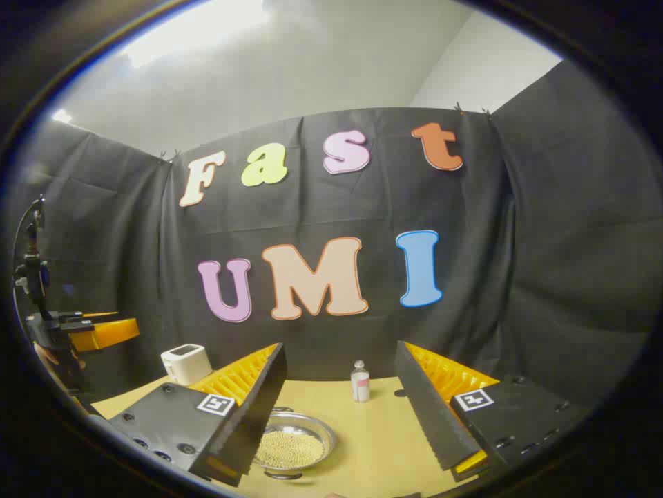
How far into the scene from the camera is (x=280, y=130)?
879mm

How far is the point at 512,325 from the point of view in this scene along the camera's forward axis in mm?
612

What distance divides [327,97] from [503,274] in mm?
1691

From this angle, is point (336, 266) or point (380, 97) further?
point (380, 97)

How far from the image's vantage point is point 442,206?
745 mm

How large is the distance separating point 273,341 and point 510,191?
3.997 ft

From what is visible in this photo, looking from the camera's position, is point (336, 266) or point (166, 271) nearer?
point (336, 266)

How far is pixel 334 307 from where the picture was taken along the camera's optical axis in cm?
74.0

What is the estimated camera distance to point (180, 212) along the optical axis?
0.89 m

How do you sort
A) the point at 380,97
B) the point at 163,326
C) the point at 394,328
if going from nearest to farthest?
the point at 394,328 → the point at 163,326 → the point at 380,97

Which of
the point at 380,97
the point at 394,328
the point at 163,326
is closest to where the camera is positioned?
the point at 394,328

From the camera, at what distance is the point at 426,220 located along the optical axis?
74.5 cm

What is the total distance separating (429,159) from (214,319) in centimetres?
117.0

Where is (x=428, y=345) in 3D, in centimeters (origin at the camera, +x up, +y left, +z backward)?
(-39.5, -34.9, -67.9)

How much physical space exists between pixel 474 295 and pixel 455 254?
0.19 metres

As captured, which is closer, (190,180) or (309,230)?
(309,230)

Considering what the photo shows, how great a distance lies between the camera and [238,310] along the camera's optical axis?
2.611 feet

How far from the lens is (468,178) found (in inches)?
29.27

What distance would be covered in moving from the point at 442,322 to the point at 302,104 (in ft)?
5.65

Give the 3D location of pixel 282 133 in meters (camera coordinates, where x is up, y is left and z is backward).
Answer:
(0.601, 0.227, -0.875)

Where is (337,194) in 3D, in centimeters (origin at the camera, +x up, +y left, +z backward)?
(22.8, -2.1, -80.0)

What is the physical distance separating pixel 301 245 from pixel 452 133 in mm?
880

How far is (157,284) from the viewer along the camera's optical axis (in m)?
0.84
